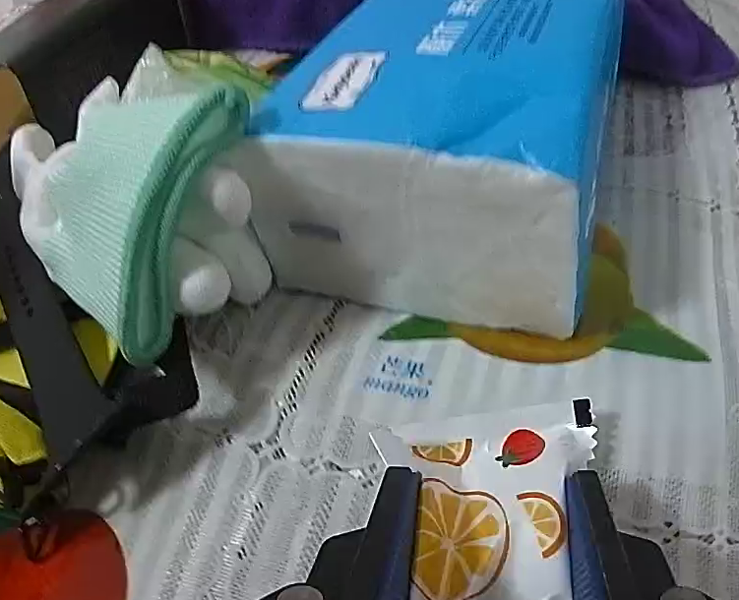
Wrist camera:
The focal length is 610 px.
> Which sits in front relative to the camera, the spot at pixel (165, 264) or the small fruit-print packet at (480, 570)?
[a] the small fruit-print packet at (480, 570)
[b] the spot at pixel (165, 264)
a
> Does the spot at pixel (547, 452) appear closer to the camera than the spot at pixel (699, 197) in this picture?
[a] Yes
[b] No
a
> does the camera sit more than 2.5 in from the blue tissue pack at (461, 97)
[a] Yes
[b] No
a
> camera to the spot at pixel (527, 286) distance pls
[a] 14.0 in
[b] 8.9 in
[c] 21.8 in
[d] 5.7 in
d
